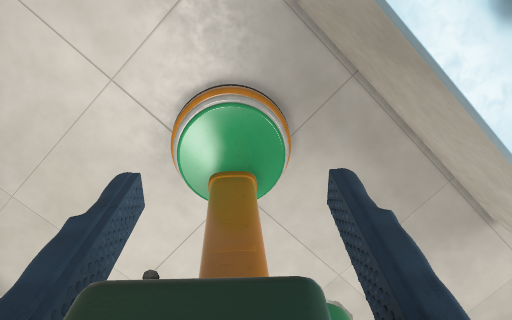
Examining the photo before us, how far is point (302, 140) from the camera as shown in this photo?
143.0 cm

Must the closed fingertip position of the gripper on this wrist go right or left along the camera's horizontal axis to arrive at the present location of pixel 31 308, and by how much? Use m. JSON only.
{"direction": "left", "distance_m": 0.043}

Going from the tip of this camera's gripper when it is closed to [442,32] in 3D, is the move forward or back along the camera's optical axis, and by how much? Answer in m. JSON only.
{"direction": "forward", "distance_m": 0.401}

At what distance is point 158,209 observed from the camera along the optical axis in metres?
1.486

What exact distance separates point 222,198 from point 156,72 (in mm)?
546

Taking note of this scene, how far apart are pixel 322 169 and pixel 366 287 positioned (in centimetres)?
137.8

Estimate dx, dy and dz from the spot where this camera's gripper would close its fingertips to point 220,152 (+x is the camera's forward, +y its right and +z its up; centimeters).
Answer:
(104.8, -10.5, 3.6)

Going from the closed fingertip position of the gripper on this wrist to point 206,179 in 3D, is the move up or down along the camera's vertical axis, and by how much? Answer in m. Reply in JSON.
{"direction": "down", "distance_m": 0.051}

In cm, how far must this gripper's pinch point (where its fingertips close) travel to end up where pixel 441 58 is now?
53.4

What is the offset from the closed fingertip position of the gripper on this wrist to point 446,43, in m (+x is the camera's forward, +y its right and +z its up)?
(0.407, 0.297, 0.188)

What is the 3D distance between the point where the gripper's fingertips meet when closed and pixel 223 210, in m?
0.830

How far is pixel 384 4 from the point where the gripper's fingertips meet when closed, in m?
0.506

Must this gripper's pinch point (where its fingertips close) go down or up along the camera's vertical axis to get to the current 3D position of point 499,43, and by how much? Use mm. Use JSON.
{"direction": "up", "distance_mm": 190}

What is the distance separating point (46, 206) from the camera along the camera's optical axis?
1453 millimetres

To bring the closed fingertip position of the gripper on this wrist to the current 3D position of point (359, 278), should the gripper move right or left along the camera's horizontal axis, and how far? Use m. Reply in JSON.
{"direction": "right", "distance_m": 0.041}

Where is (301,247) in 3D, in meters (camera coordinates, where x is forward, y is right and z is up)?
(1.582, 0.189, -0.364)

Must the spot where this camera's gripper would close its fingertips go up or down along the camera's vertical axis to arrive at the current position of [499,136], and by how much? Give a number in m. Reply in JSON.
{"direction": "up", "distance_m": 0.051}

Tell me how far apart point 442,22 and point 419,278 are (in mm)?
574

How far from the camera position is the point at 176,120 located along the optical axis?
50.41 inches

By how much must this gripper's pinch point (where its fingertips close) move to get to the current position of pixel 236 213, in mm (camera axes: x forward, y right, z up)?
(801, -41, -124)
